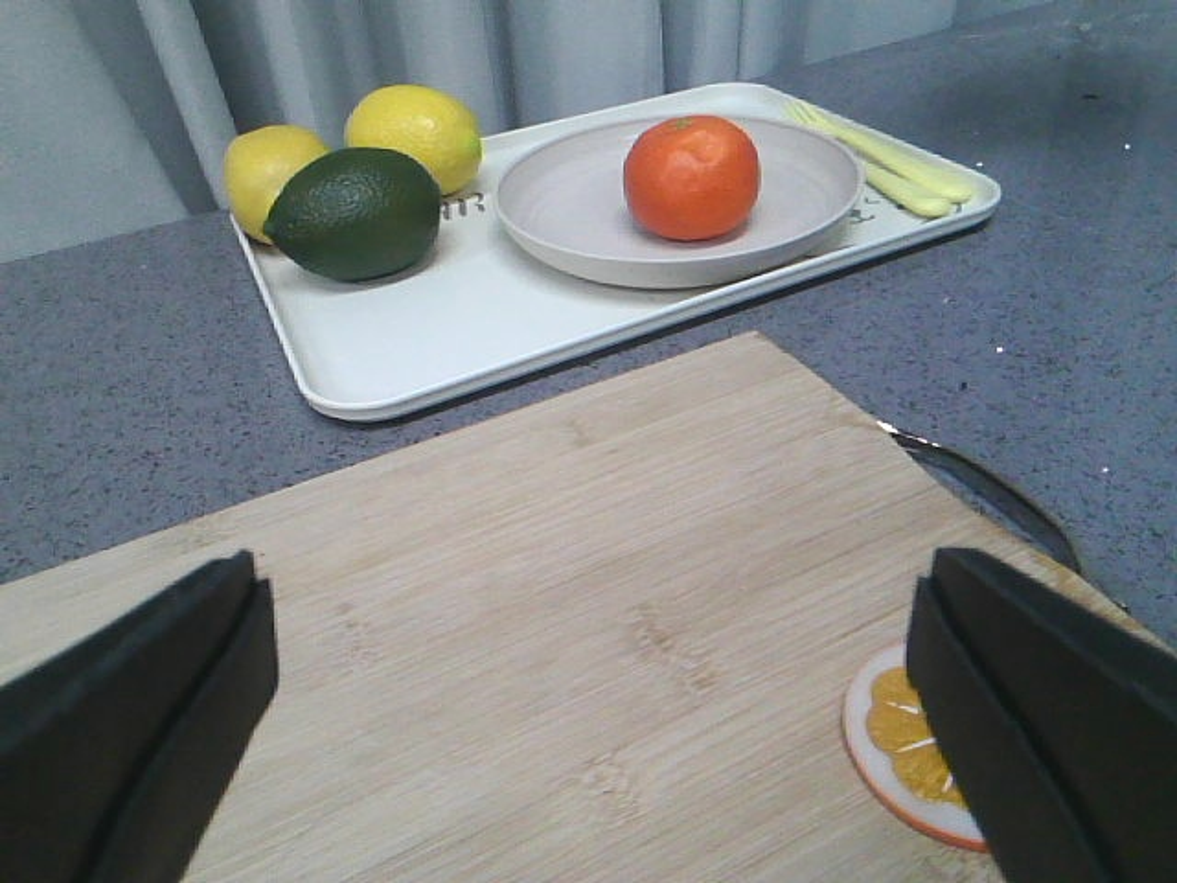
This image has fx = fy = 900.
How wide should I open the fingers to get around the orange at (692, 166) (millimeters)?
67
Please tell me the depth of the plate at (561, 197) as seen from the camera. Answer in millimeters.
543
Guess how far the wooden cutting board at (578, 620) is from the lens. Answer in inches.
10.5
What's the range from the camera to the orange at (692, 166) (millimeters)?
439
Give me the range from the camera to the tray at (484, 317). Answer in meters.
0.434
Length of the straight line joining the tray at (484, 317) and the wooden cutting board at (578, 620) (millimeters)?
203
